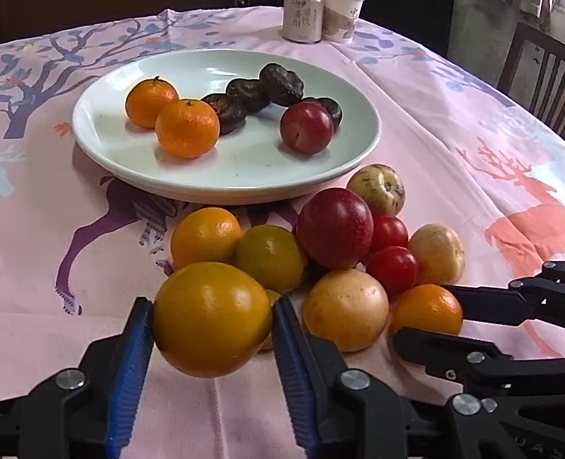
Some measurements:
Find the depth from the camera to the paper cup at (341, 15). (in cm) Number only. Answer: 53.6
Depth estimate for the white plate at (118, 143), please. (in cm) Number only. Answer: 27.7
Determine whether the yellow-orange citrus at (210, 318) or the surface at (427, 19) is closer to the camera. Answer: yellow-orange citrus at (210, 318)
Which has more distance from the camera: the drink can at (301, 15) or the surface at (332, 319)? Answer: drink can at (301, 15)
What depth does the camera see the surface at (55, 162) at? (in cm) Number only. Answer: 25.9
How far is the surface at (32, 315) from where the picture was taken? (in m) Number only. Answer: 0.165
